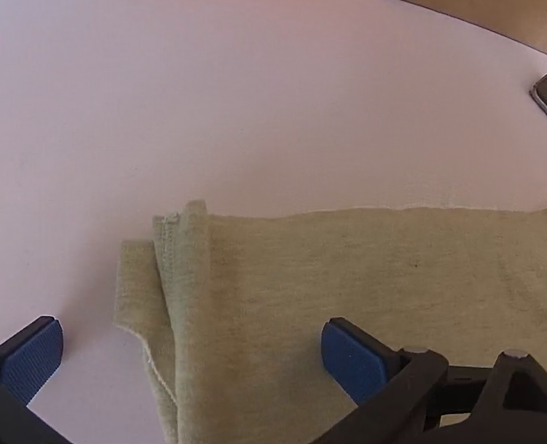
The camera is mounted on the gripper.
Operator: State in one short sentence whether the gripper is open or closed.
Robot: The gripper is open.
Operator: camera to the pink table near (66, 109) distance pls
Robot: Looks like 20.3 cm.
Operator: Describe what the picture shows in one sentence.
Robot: A piece of beige fabric with a folded left end lies on a pale pinkish table, with two dark gripper fingers with blue pads reaching in from the bottom.
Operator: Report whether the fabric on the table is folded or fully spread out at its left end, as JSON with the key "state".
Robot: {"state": "folded"}
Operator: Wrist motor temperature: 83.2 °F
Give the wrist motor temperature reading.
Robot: 83.2 °F
